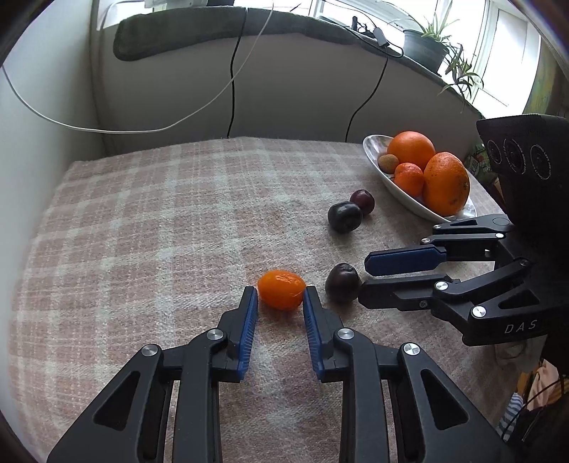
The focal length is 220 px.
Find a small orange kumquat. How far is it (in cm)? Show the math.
Location: (280, 290)
Opposite edges: (275, 309), (284, 270)
Size in pixels = sqrt((284 - 275)^2 + (309 - 270)^2) = 40 px
Physical size: about 2.3 cm
Distance from the camera = focal length * physical size / size in pixels = 220 * 2.3 / 40 = 12.6 cm
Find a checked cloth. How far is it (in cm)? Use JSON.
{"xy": [160, 221], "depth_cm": 15.2}
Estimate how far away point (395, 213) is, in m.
0.208
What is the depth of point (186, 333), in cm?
10.6
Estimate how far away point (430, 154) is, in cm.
21.0
